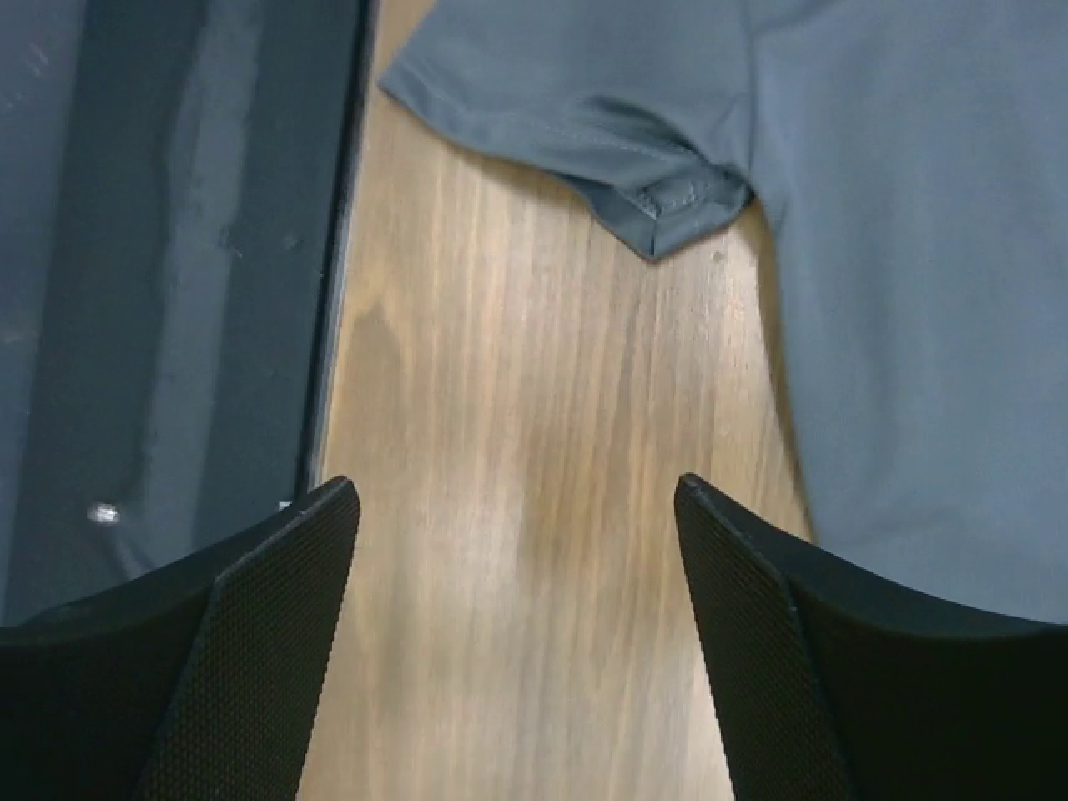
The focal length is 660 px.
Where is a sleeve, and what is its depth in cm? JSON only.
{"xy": [618, 95], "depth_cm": 22.8}
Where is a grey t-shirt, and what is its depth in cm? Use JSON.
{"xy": [895, 132], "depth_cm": 21.9}
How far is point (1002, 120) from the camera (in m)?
0.213
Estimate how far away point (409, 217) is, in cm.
24.9
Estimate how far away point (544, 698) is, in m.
0.230
